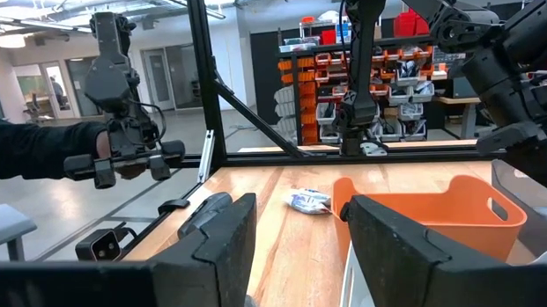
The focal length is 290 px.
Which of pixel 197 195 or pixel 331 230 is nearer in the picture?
pixel 331 230

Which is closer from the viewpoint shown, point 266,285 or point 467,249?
point 467,249

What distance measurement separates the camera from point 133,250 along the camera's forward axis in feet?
1.636

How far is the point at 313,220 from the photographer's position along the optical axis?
53.7cm

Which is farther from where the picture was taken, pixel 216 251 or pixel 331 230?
pixel 331 230

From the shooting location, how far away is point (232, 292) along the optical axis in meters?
0.069

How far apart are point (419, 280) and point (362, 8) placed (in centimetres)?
62.4

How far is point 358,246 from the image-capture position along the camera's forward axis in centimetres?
9.2

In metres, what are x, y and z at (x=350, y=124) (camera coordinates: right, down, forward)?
(0.192, -0.073, 0.703)

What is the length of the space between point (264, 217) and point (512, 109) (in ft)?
1.410

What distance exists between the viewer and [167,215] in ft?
2.035

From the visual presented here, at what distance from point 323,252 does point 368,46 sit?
44.5 cm

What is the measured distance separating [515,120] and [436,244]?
377 mm

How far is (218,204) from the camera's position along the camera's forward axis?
1.743ft

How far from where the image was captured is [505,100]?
341 millimetres

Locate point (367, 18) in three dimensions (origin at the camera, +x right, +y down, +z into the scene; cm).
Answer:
(19.6, -28.0, 58.2)

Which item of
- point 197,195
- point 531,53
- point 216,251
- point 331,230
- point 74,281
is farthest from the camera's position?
point 197,195

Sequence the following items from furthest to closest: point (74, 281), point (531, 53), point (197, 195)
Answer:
point (197, 195) → point (531, 53) → point (74, 281)

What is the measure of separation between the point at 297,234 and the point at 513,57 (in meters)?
0.397

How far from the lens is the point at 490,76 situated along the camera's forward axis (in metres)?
0.353

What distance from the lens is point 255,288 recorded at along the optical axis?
394 mm

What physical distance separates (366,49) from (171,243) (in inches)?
22.22

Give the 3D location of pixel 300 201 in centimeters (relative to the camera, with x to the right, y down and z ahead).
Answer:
(5.8, 10.3, 59.4)
